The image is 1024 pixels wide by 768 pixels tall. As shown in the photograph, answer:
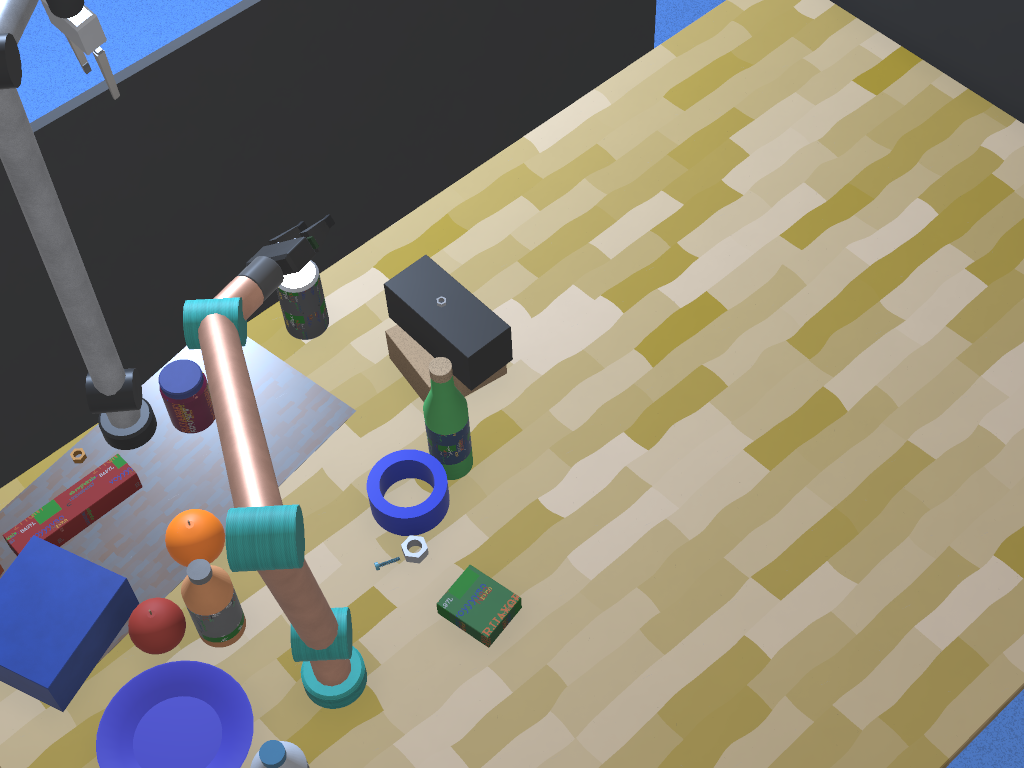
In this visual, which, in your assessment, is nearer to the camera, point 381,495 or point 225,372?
point 225,372

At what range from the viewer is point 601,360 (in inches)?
89.55

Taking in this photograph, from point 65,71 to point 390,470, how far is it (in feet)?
6.502

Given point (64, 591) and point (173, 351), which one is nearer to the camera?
point (64, 591)

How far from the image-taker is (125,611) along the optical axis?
203.8cm

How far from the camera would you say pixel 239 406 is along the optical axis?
5.559 feet

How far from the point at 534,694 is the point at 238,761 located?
1.247 feet

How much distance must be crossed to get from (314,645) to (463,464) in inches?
15.88

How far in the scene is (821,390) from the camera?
2.230m

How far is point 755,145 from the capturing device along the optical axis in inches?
99.01

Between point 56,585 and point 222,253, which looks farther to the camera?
point 222,253

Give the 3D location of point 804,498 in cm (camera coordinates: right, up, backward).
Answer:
(40.4, -15.8, -212.6)

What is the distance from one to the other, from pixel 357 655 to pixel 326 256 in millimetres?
1111

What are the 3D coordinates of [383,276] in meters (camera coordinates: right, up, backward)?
(-0.199, 0.166, -2.382)

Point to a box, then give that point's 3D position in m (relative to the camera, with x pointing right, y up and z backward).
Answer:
(77, 505), at (-0.597, -0.167, -2.116)

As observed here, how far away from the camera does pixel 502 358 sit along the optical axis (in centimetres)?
217.2

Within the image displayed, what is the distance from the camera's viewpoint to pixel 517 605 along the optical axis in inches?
79.65

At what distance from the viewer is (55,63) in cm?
369.1
